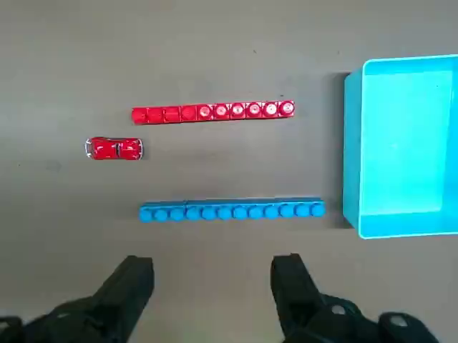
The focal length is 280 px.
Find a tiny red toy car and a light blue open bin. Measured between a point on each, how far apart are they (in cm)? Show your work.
Tiny red toy car: pixel (115, 149), depth ≈ 54.9 cm
Light blue open bin: pixel (354, 150), depth ≈ 54.1 cm
Difference in the image plane ≈ 47.2 cm
Depth difference = 54.9 - 54.1 = 0.8 cm
Total distance = √(difference in the image plane² + depth difference²) = √(47.2² + 0.8²) = 47.2 cm
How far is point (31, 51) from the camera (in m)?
0.546
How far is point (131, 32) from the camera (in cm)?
54.1
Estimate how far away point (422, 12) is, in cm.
54.0
